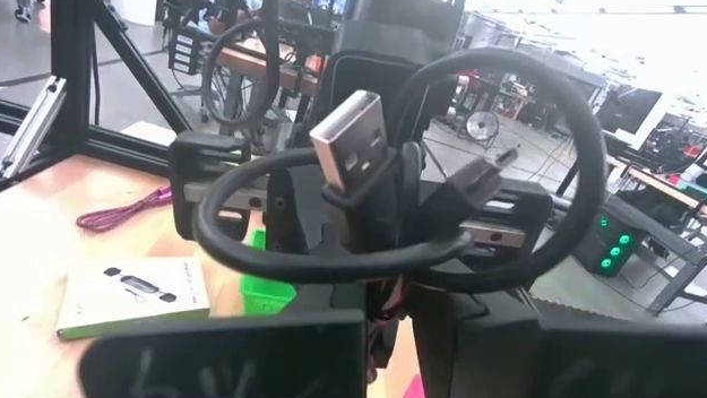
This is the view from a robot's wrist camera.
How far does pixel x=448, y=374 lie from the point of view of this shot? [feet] It's roughly 0.2 ft from the lens.
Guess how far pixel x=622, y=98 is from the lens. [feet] Close to 11.8 ft.
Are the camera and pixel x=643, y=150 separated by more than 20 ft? nope
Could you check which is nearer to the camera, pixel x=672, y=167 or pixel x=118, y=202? Looks like pixel x=118, y=202.
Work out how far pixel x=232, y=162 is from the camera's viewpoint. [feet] Maybe 0.6 ft.
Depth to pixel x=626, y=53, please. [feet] Close to 12.4 ft.
